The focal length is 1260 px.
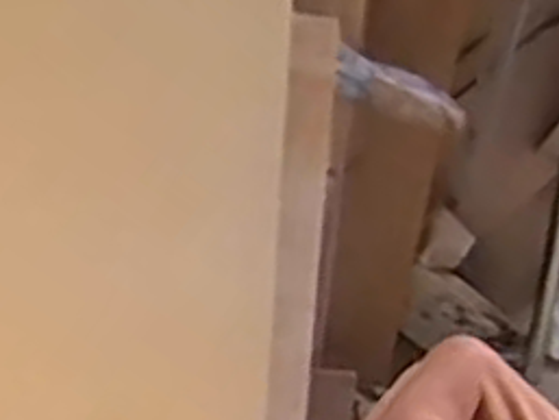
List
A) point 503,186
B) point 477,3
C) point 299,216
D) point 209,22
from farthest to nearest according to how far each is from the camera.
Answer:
point 503,186 > point 477,3 > point 299,216 > point 209,22

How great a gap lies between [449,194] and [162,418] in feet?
1.57

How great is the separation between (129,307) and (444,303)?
52.5cm

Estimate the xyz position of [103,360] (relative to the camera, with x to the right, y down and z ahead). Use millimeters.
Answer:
(-149, 127, 1057)

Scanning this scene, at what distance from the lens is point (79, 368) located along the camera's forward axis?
1.05 metres

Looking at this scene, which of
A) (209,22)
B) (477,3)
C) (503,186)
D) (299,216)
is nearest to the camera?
(209,22)

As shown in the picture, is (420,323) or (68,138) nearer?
(68,138)

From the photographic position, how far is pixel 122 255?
1.04m

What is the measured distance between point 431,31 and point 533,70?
13.9 centimetres

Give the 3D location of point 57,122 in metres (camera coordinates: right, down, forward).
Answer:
(-0.174, -0.068, 0.985)

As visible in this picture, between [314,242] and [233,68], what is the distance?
0.597ft

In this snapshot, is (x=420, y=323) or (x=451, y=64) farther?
(x=420, y=323)

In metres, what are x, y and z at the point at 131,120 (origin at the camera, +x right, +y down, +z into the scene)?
(-0.115, -0.069, 0.985)

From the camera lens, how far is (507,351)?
150.7 centimetres

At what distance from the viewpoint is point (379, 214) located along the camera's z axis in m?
1.43

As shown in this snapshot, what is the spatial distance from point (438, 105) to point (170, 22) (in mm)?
274

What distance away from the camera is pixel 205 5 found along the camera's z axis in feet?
3.04

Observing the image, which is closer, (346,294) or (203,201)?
(203,201)

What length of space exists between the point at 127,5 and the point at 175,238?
20.1cm

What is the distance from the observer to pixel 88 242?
103.0cm

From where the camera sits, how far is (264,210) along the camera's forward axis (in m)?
1.02

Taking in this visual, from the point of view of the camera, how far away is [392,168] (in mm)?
1391

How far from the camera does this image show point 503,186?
1.43 meters
